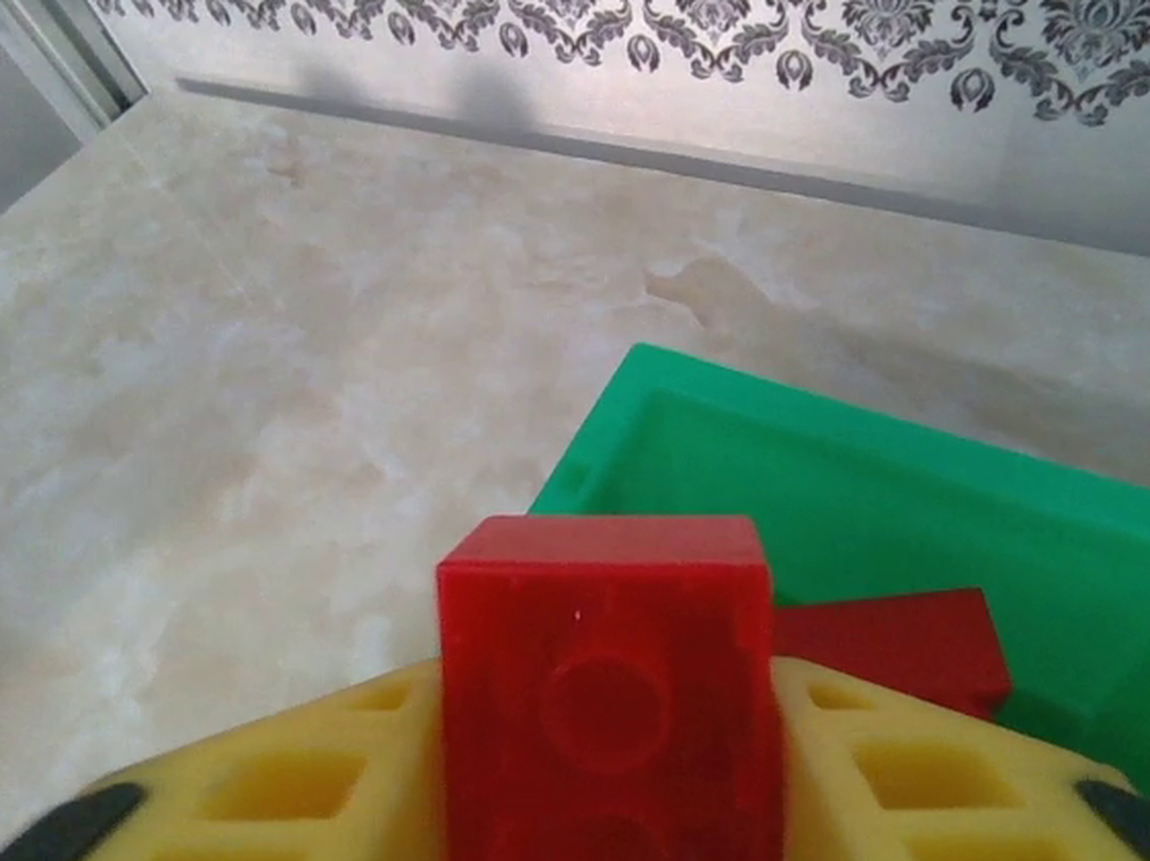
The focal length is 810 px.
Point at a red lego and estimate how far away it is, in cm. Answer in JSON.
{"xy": [605, 613], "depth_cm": 7.5}
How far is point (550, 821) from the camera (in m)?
0.077
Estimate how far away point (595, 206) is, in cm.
32.4
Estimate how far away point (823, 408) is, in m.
0.154
